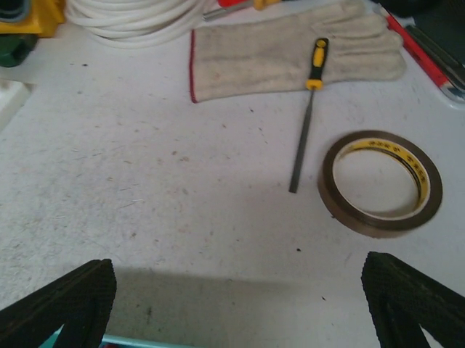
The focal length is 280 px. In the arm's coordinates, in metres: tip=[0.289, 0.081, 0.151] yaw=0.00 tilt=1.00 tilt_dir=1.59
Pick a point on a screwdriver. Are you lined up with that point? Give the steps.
Screwdriver: pixel (314, 83)
Where the gripper would land, going straight down: (242, 308)
Offset right in the picture ≈ 0.078 m
Offset up in the picture ≈ 0.205 m
Picture right, in the arm's axes = (cos(yaw), sin(yaw)) = (cos(0.00), sin(0.00)) = (1.000, 0.000)
Picture up, in the arm's axes = (-sin(yaw), cos(yaw)) = (0.000, 1.000)
Move = offset right * picture right + offset up * picture up = 0.078 * (1.000, 0.000) + 0.205 * (0.000, 1.000) = (0.078, 0.205) m
Target = tip + move = (0.289, 0.081) + (0.078, 0.205) = (0.367, 0.286) m
Distance to move = sqrt(0.078^2 + 0.205^2) = 0.219 m
Lined up (within 0.02 m)? 0.219 >= 0.02, so no
